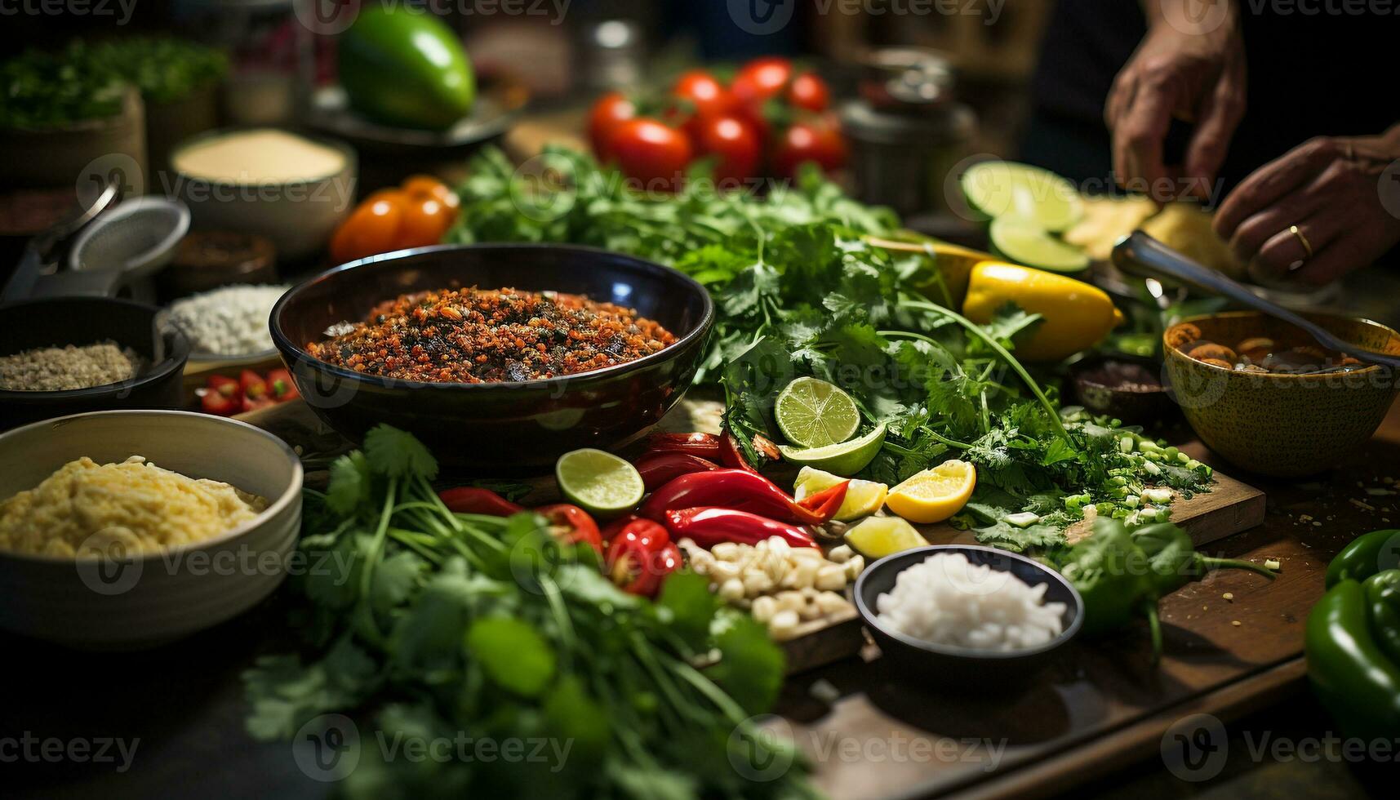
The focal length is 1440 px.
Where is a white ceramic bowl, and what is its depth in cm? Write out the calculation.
Location: (272, 201)
Opposite edges: (175, 192), (353, 207)
Span in pixels = sqrt((353 - 175)^2 + (207 - 192)^2) = 179 px
Real span ≈ 14.1 cm
Depth = focal length * real span / span in pixels = 1440 * 14.1 / 179 = 113.4 cm
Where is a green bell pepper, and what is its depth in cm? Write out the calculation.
Location: (1135, 573)
Opposite edges: (1064, 576), (1272, 571)
Span in pixels = sqrt((1272 - 1064)^2 + (576 - 571)^2) = 208 px
Real span ≈ 10.5 cm
Depth = focal length * real span / span in pixels = 1440 * 10.5 / 208 = 72.7 cm
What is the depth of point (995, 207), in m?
1.117
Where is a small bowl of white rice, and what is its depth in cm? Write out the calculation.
Location: (967, 612)
Opposite edges: (855, 604), (1080, 621)
Span in pixels = sqrt((1080 - 855)^2 + (621 - 604)^2) = 226 px
Real span ≈ 10.9 cm
Depth = focal length * real span / span in pixels = 1440 * 10.9 / 226 = 69.5 cm
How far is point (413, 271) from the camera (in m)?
0.924
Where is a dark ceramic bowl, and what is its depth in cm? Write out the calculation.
Location: (499, 404)
Opposite edges: (280, 349), (700, 357)
Span in pixels = sqrt((700 - 280)^2 + (357 - 349)^2) = 420 px
Real span ≈ 23.4 cm
Depth = focal length * real span / span in pixels = 1440 * 23.4 / 420 = 80.2 cm
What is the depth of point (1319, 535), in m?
0.841
